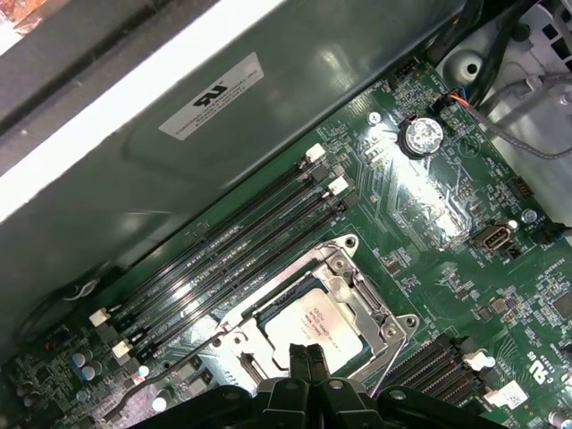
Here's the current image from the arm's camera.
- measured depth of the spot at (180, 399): 20.0 centimeters
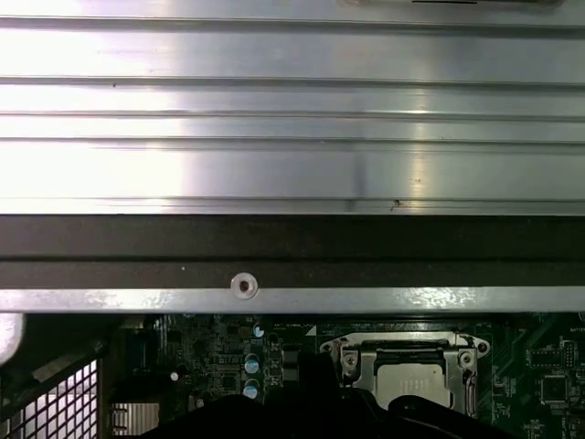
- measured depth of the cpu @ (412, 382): 20.8 centimeters
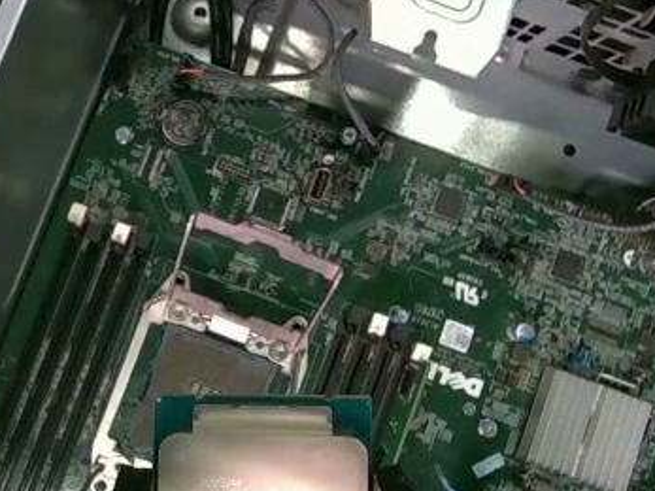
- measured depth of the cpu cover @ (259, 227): 33.1 centimeters
